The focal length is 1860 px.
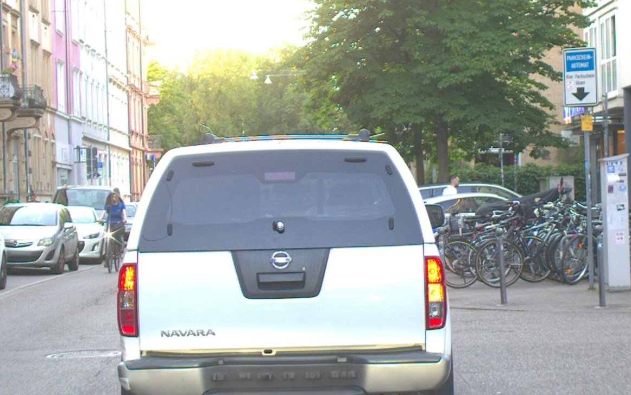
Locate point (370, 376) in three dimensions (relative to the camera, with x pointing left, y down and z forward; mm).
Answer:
(-279, 904, 9453)

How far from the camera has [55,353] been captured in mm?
17874

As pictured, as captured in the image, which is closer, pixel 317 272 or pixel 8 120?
pixel 317 272

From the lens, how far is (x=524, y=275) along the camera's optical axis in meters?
27.8

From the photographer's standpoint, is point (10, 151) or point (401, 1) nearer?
point (401, 1)

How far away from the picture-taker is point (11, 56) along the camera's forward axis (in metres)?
62.3

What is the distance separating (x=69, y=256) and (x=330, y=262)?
95.9 ft

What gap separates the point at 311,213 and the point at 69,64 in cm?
6623

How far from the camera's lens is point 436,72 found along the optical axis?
44148mm

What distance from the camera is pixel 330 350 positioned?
9.45m

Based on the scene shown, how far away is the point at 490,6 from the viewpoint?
44649 mm

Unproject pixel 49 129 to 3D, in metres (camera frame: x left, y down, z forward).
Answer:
(9.82, -2.51, 68.74)

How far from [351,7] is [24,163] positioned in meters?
15.6

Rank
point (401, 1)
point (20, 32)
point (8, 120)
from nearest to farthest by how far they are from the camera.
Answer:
point (401, 1) < point (8, 120) < point (20, 32)

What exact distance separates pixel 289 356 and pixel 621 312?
1264 cm

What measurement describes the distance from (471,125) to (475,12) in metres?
4.61

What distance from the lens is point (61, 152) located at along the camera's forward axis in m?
71.9

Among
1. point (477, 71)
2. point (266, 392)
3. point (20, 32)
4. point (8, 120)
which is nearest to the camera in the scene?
point (266, 392)

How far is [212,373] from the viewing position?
9332 mm

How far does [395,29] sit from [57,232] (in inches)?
395

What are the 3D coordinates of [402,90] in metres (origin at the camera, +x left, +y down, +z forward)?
(-2.05, -2.50, 43.75)

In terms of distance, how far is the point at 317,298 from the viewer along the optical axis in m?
9.40
